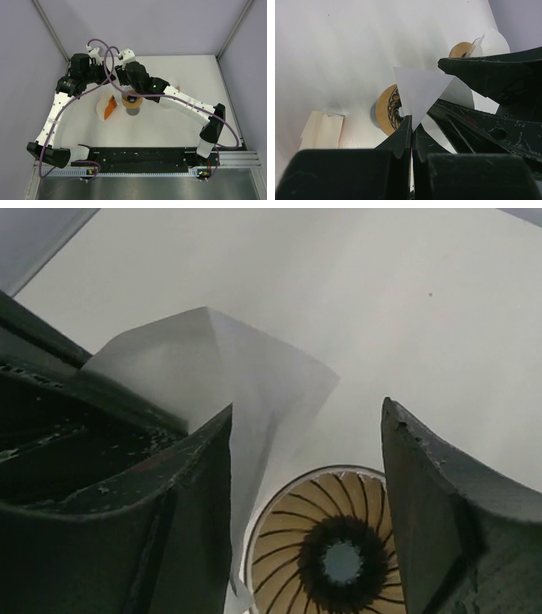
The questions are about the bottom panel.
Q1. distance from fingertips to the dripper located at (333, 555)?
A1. It's 0.190 m.

